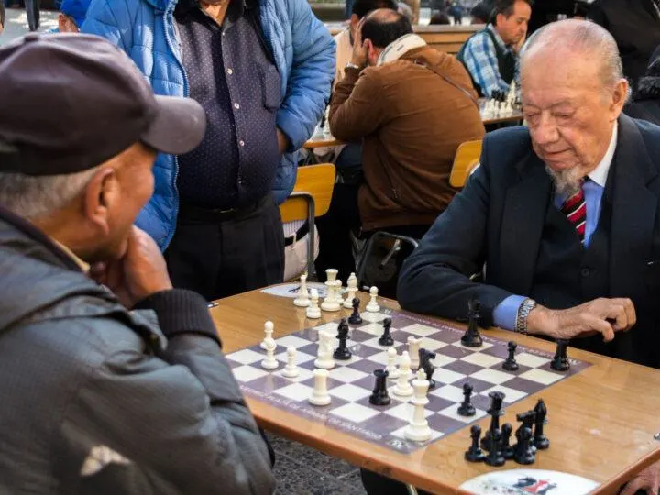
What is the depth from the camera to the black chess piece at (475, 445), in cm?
196.1
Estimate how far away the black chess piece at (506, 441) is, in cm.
198.2
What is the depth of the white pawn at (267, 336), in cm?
253.9
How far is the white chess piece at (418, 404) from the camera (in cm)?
205.7
